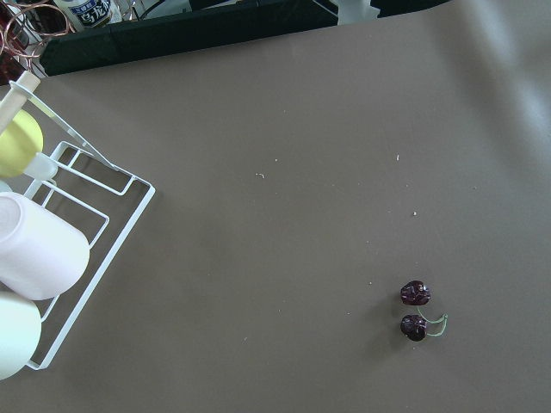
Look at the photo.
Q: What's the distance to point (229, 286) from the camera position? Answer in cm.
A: 44.2
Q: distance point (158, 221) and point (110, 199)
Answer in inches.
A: 2.6
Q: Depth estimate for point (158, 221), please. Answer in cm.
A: 46.5
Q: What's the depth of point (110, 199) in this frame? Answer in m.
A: 0.472
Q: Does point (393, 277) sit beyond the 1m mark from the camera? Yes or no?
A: no
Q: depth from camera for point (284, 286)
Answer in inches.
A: 17.4
